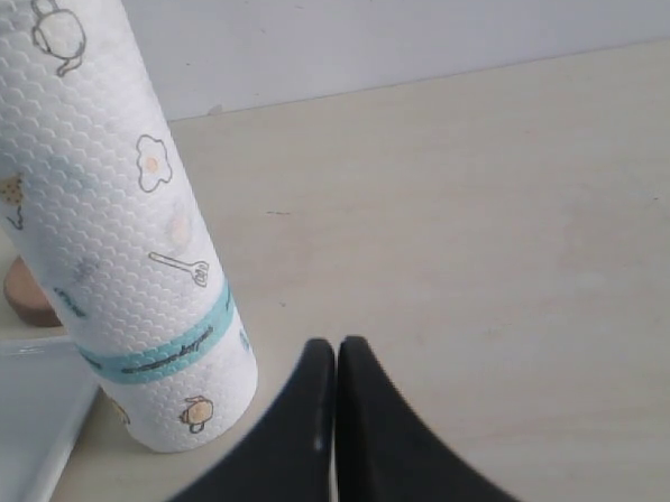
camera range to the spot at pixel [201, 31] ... 24.5 inches
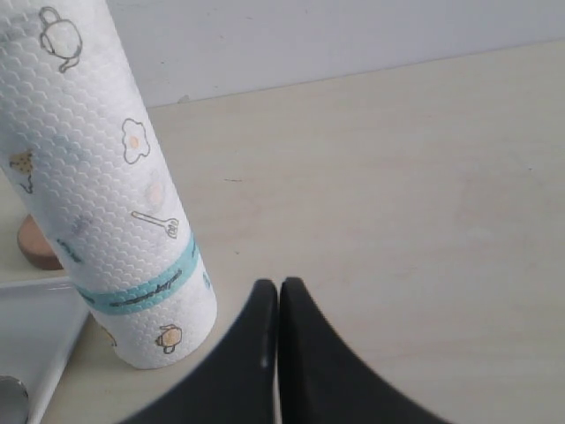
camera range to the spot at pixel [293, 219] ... 16.2 inches
